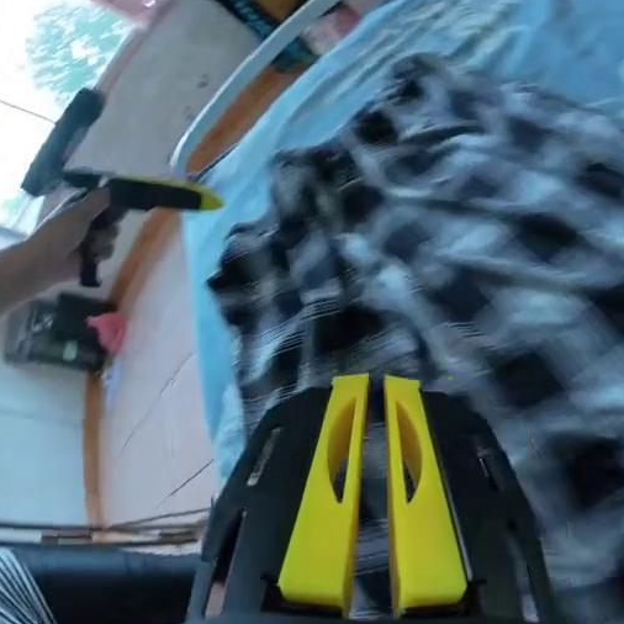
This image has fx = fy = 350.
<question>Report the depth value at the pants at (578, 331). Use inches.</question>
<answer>About 4.8in.</answer>
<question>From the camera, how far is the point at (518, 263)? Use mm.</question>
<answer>About 151mm.</answer>
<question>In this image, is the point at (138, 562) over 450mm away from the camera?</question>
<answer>No.</answer>
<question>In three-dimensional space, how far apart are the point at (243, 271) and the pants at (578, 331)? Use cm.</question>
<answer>About 24.7cm.</answer>
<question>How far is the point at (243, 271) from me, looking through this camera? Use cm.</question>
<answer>About 29.5cm.</answer>
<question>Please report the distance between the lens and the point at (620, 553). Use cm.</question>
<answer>About 7.4cm.</answer>
